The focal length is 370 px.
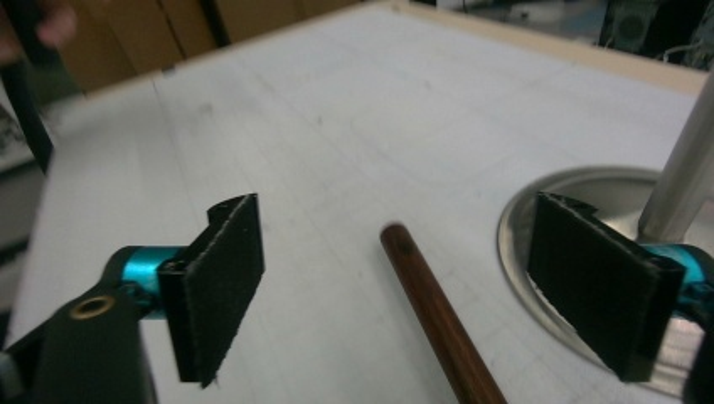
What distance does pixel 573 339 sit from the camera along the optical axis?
0.538 ft

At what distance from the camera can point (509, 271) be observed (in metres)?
0.195

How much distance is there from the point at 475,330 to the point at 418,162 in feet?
0.466

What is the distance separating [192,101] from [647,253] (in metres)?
0.482

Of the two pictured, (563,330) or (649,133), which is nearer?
(563,330)

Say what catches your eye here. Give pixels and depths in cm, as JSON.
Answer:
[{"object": "wooden handle", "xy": [436, 317], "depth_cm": 16.9}]

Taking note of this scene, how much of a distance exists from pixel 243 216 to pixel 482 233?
0.168 meters

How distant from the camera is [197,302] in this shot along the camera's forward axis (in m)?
0.066

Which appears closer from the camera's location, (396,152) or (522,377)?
(522,377)

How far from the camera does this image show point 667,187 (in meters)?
0.162

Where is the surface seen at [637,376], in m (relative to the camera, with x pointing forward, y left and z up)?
(0.065, -0.050, -0.031)

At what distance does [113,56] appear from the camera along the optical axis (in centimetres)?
127.7

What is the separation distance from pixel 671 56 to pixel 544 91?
4.738ft

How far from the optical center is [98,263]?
257 millimetres

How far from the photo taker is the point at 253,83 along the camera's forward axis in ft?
1.518

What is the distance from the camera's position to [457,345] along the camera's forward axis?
0.158m

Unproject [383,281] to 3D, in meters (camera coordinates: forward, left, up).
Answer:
(0.206, -0.015, -0.045)

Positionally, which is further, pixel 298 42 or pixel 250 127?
pixel 298 42
